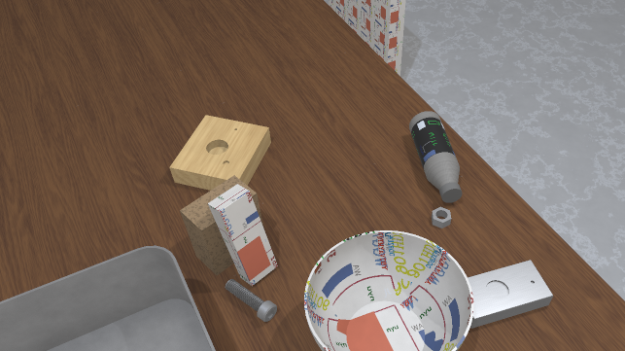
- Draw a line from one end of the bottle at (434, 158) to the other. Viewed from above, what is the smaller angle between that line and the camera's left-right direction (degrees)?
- about 83 degrees
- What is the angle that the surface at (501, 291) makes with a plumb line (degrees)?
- about 89 degrees
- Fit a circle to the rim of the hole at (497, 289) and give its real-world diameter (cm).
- about 2.9 centimeters
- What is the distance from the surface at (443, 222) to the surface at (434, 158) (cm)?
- about 9.8 centimeters
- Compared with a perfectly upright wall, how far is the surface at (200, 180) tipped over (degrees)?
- about 0 degrees
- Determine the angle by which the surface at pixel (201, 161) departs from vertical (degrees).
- about 90 degrees
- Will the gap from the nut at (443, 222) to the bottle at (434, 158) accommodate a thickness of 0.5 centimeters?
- yep
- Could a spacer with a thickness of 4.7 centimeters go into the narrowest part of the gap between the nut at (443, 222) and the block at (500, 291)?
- yep
